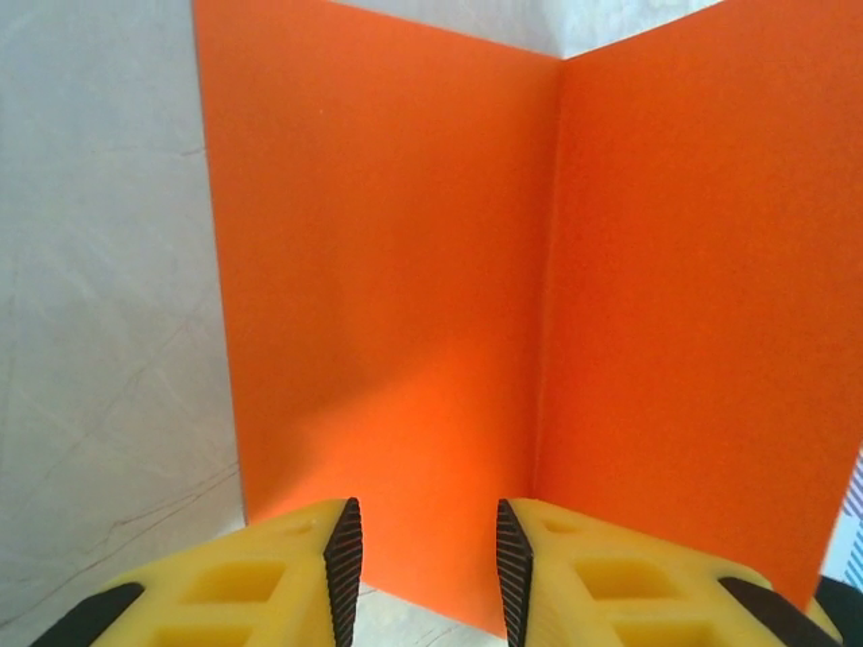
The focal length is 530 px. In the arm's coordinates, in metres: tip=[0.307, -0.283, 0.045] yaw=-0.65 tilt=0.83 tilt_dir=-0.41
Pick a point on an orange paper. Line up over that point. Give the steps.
Orange paper: at (519, 272)
Spot straight below the gripper: (340, 474)
Error right in the picture ≈ 0.055 m
Error up in the picture ≈ 0.035 m
Picture right, in the arm's axes = (cos(yaw), sin(yaw)) = (cos(-0.65), sin(-0.65)) = (0.796, -0.605)
Picture up, in the arm's axes = (-sin(yaw), cos(yaw)) = (0.605, 0.796)
Move = error right · picture right + error up · picture up = 0.055 · (0.796, -0.605) + 0.035 · (0.605, 0.796) = (0.065, -0.005) m
New position = tip + move = (0.307, -0.283) + (0.065, -0.005) = (0.372, -0.288) m
Length of the move = √(0.065² + (-0.005)²) = 0.065 m
Already lined up (within 0.02 m)? 0.065 ≥ 0.02, so no
